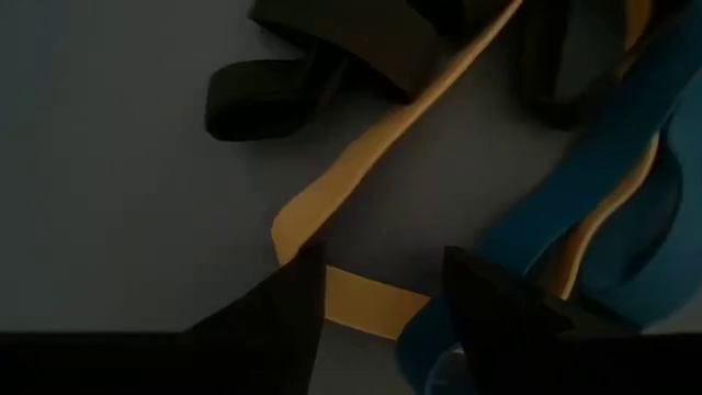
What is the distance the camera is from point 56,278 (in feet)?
0.36

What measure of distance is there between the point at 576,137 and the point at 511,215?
0.112ft

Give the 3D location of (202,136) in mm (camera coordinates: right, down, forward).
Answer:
(-48, -20, 112)

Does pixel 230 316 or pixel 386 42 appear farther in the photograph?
pixel 386 42

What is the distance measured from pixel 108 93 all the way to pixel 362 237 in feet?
0.30

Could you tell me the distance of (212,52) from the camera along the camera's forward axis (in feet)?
0.37

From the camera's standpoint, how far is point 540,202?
0.353 ft

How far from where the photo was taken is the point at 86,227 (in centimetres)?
11.2

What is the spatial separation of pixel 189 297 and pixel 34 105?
0.08 meters

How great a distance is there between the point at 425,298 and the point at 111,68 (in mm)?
122

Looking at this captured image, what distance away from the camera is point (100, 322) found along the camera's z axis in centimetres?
11.2

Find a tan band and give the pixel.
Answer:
[362, 295]

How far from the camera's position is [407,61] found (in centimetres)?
9.6

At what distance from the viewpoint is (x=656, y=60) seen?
4.05 inches

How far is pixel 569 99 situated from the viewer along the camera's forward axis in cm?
10.5

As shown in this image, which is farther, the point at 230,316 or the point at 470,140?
the point at 470,140

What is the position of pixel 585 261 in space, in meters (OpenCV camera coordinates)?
(0.070, 0.019, 0.107)
